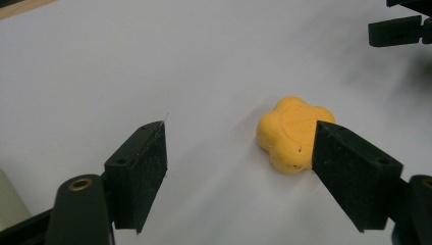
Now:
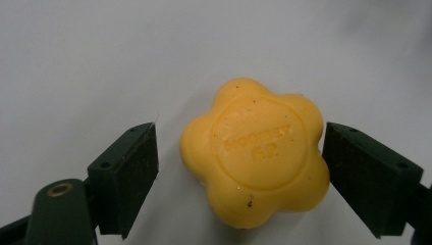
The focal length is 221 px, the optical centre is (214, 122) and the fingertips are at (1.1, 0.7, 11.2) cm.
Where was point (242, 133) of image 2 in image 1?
[295, 120]
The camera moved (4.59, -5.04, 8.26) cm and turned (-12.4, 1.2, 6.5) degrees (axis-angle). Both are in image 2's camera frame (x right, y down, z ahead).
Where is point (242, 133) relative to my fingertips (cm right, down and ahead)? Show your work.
In image 1: (295, 120)
Lens distortion: small
Without the rotation = (295, 120) rotated by (12.4, -1.2, -6.5) degrees = (289, 62)
Disparity in y = 62 - 133 = -71 px
Pixels from centre = 62 - 122 = -60 px
Depth = (focal length * move down - pixels from centre * move ahead) / disparity = (221 * (-5.04) - (-60) * 8.26) / (-71) = (-1113.84 - (-495.6)) / (-71) = -618.24 / (-71) = 8.7 cm
Right of the camera = (x - centre x) * depth / focal length = (242 - 214) * 8.7 / 221 = 1.1 cm
Down from the camera = (y - centre y) * depth / focal length = (133 - 122) * 8.7 / 221 = 0.4 cm
Offset = (right, down, depth) - fingertips = (1.1, 0.4, 8.7) - (1.1, 0.7, 11.2) = (0.0, -0.3, -2.5) cm
If I closed now, would that point be between the fingertips? maybe
